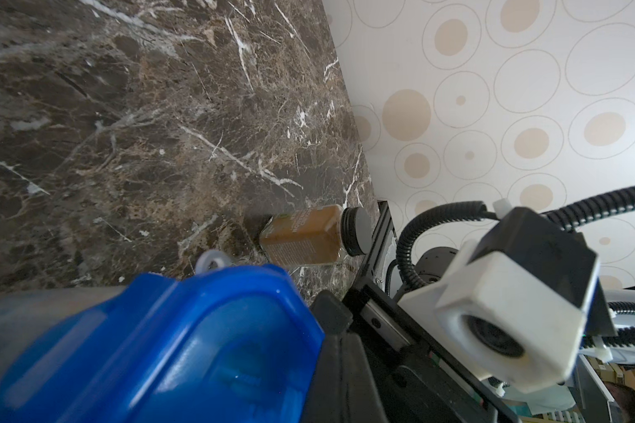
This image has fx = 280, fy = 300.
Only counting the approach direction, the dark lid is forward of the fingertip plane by 5.7 inches.
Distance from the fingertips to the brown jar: 6.6 inches.
